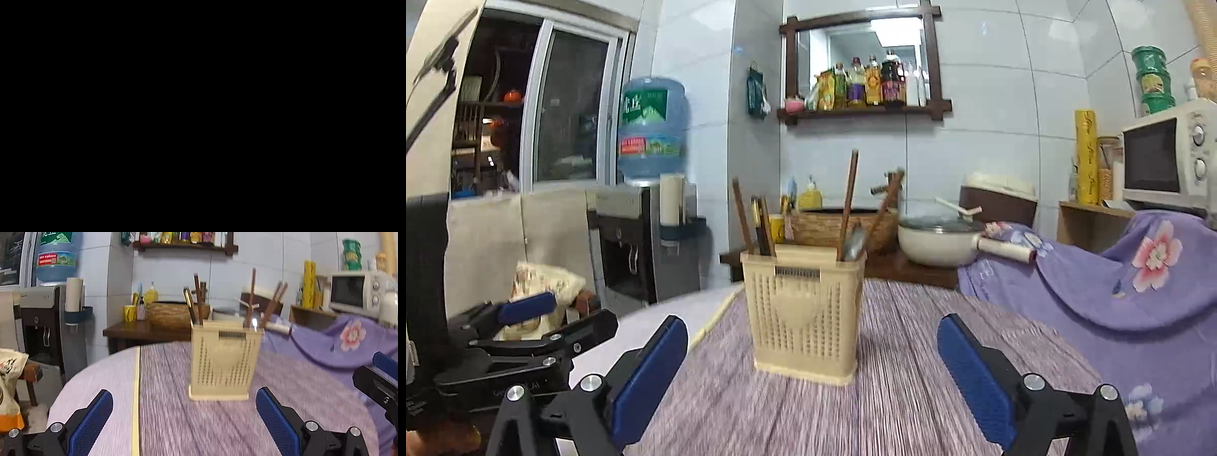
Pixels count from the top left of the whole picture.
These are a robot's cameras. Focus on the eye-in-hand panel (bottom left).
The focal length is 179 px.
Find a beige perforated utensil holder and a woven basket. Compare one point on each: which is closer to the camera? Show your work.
Beige perforated utensil holder: pixel (224, 359), depth ≈ 33.7 cm
Woven basket: pixel (173, 314), depth ≈ 91.4 cm
Depths: 33.7 < 91.4
Closer: beige perforated utensil holder
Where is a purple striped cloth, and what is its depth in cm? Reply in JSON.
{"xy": [185, 448], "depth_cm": 22.9}
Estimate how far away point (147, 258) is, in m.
1.255
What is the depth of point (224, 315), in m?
0.906
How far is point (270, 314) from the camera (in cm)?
32.7
